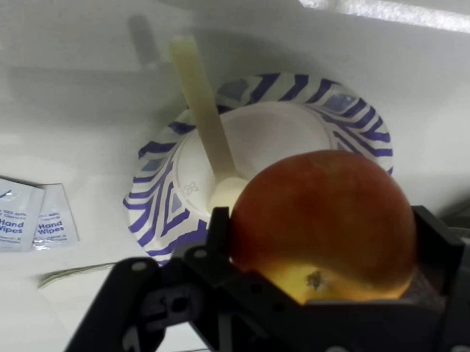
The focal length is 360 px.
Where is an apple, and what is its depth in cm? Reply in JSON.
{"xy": [324, 232], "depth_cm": 12.3}
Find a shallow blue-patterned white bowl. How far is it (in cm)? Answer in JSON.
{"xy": [293, 114], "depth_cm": 20.3}
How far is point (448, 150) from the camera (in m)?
0.251
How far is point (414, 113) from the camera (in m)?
0.223
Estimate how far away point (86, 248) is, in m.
0.243
